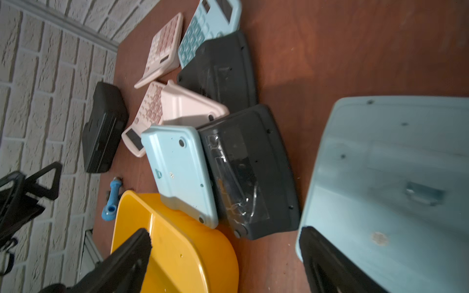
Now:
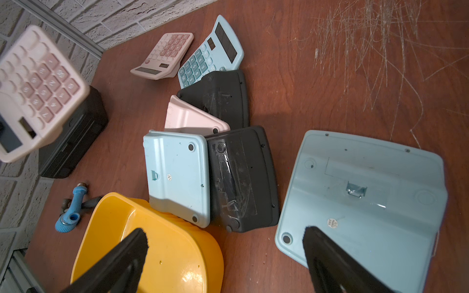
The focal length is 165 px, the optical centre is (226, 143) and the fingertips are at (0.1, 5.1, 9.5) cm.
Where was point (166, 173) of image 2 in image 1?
[167, 171]
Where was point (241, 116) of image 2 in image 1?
[245, 92]
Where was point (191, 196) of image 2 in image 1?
[194, 196]
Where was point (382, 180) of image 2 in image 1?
out of view
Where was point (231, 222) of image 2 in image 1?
[238, 227]
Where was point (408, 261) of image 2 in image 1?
out of view
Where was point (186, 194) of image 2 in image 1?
[189, 193]
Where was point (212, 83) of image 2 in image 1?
[206, 56]
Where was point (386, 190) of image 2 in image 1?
out of view
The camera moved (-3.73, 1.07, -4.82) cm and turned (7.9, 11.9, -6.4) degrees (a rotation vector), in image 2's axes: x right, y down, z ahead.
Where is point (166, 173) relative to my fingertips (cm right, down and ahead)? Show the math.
Match in image 1: (167, 171)
Lens distortion: small
Corrected for the turn = (167, 171) rotated by (-7.9, -11.9, 6.4) degrees = (117, 190)
Shift in x = 117 − 166 = -49 px
Pixels from centre = 117 − 226 = -109 px
Depth = (focal length × move right − pixels from centre × move ahead) / shift = (165 × (-3.73) − (-109) × (-4.82)) / (-49) = (-615.45 − 525.38) / (-49) = -1140.83 / (-49) = 23.3 cm
Right of the camera ≈ -8.5 cm
Down from the camera ≈ 3.9 cm
From the fingertips = (right, down, depth) − fingertips = (-8.5, 3.9, 23.3) − (0.1, 5.1, 9.5) = (-8.6, -1.2, 13.8) cm
Would the fingertips close on that exact spot? no
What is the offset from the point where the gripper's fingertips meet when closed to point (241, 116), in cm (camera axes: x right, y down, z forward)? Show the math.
Match in image 1: (245, 92)
Lens distortion: small
Corrected for the turn = (245, 92) rotated by (-7.9, -11.9, 6.4) degrees = (215, 117)
Shift in x = 215 − 241 = -26 px
Pixels from centre = 215 − 226 = -11 px
Depth = (focal length × move right − pixels from centre × move ahead) / shift = (165 × (-3.73) − (-11) × (-4.82)) / (-26) = (-615.45 − 53.02) / (-26) = -668.47 / (-26) = 25.7 cm
Right of the camera ≈ 2.3 cm
Down from the camera ≈ -4.0 cm
From the fingertips = (right, down, depth) − fingertips = (2.3, -4.0, 25.7) − (0.1, 5.1, 9.5) = (2.2, -9.1, 16.2) cm
Would the fingertips close on that exact spot? no
